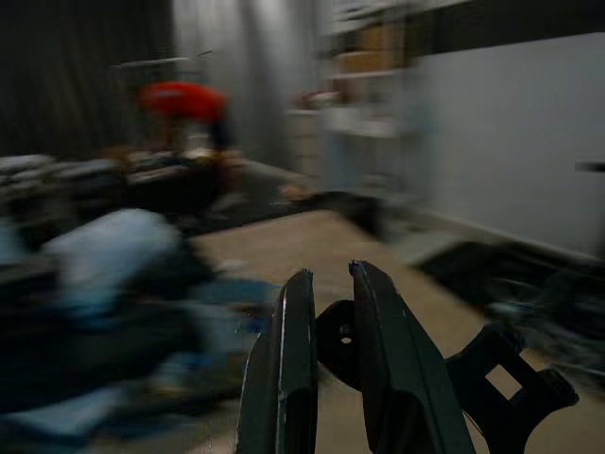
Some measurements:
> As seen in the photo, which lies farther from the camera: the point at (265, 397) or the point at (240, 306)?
point at (240, 306)
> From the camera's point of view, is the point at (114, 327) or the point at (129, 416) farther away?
point at (114, 327)
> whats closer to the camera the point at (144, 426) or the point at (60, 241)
point at (144, 426)
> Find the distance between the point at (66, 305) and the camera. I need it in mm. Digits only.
395
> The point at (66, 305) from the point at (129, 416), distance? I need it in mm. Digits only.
154
